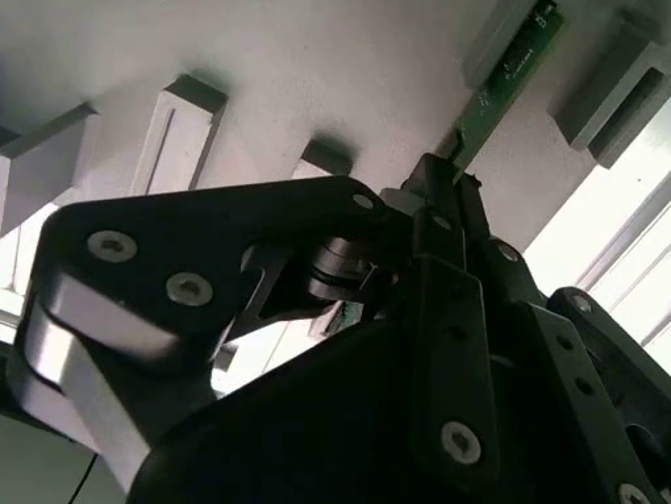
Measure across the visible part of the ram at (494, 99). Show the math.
Physical size ≈ 5.3 cm
Edge pixels: (453, 161), (557, 5)
Apparent size = sqrt((557 - 453)^2 + (161 - 5)^2) = 187 px
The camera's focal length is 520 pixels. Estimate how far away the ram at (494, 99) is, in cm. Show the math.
Distance from the camera = focal length * physical size / apparent size = 520 * 5.3 / 187 = 14.7 cm
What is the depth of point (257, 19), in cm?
15.8
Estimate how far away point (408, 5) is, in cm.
15.5
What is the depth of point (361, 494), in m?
0.062
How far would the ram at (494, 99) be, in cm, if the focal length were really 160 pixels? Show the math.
Distance from the camera = focal length * physical size / apparent size = 160 * 5.3 / 187 = 4.5 cm
